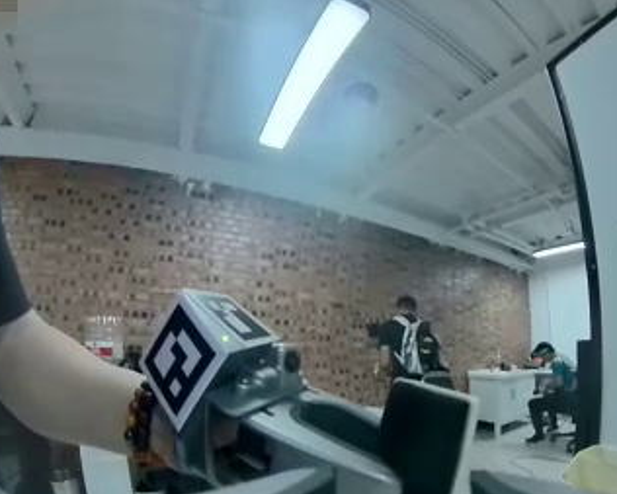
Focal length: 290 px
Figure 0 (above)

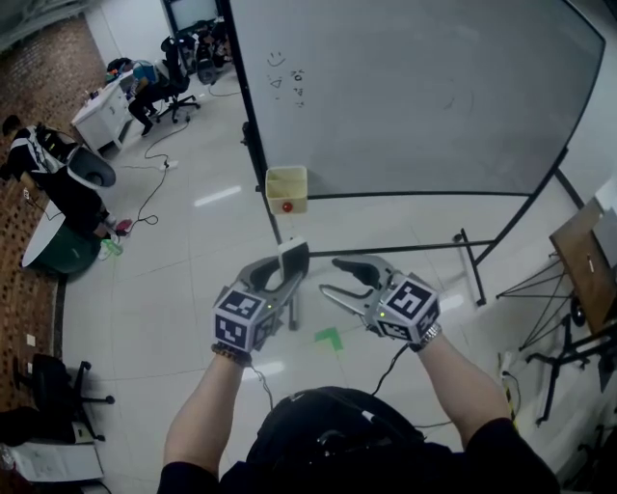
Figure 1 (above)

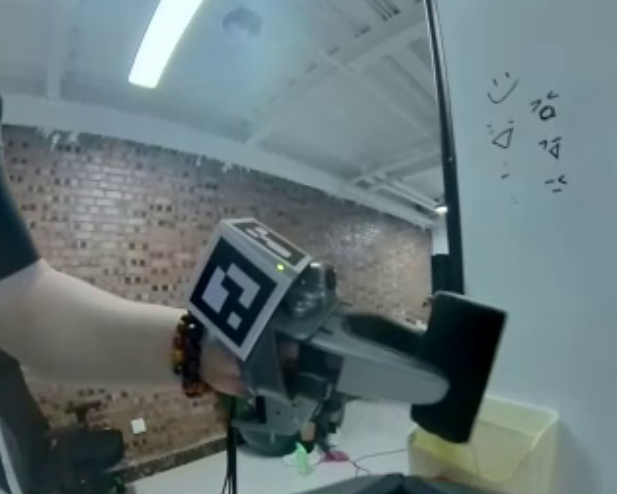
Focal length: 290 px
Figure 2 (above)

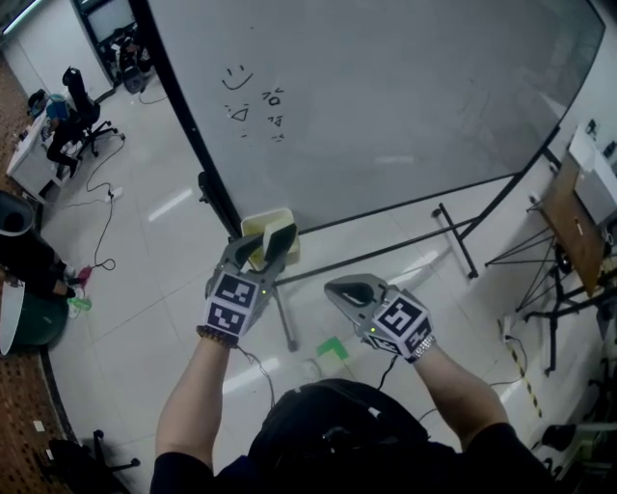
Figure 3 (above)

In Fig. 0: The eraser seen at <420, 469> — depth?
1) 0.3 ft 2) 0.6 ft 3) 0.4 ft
3
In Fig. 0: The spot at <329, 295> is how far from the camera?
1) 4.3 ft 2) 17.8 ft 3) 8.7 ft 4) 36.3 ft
3
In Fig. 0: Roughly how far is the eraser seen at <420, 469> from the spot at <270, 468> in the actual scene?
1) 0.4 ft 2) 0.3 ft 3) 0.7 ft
2
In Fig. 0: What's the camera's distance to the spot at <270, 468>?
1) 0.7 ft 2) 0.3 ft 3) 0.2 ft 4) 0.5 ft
4
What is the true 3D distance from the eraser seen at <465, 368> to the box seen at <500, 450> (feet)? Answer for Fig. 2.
0.4 ft.
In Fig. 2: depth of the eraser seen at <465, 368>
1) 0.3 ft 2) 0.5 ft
2
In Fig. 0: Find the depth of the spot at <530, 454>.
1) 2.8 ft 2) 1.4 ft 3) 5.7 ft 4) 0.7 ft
3
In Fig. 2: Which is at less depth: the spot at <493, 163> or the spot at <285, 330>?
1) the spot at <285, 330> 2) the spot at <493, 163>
1
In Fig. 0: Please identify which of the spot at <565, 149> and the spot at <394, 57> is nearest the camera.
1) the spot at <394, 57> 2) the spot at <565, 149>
1
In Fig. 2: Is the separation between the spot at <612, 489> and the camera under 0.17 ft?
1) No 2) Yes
1
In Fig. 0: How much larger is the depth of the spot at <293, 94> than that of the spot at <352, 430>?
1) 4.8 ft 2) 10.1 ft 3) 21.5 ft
1
